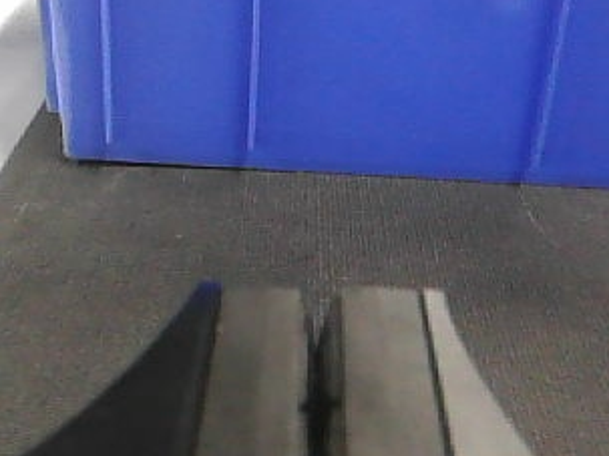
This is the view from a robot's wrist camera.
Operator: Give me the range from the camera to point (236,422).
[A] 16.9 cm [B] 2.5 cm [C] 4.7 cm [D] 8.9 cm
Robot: [D] 8.9 cm
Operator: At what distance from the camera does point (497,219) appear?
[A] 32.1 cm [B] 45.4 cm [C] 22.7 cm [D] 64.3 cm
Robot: [B] 45.4 cm
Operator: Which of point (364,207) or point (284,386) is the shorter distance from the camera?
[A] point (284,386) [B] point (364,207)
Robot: [A] point (284,386)
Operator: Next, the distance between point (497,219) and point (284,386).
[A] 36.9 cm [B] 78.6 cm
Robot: [A] 36.9 cm
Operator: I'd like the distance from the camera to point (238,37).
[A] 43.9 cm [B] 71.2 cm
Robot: [A] 43.9 cm
